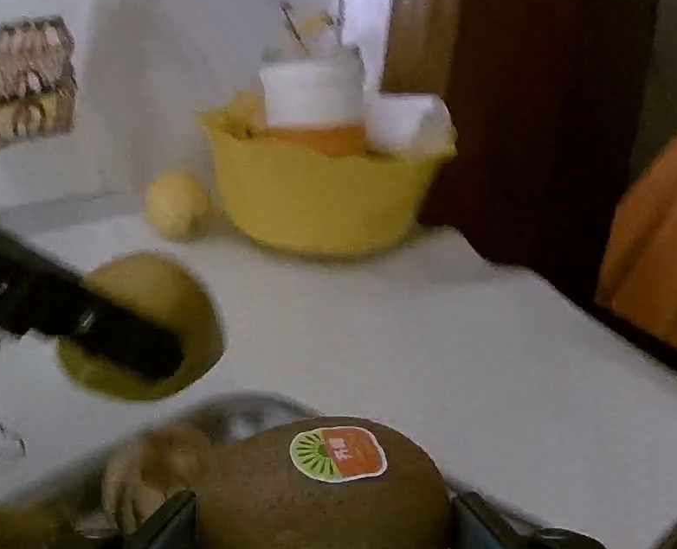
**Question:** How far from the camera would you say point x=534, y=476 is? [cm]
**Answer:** I'd say 30.8 cm.

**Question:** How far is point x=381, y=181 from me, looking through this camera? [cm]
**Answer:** About 46.3 cm.

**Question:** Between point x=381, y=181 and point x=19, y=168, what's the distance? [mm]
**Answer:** 286 mm

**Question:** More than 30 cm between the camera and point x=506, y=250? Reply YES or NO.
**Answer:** YES

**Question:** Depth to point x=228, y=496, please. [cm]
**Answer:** Estimated at 12.5 cm.

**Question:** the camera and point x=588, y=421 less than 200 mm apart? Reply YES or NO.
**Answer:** NO

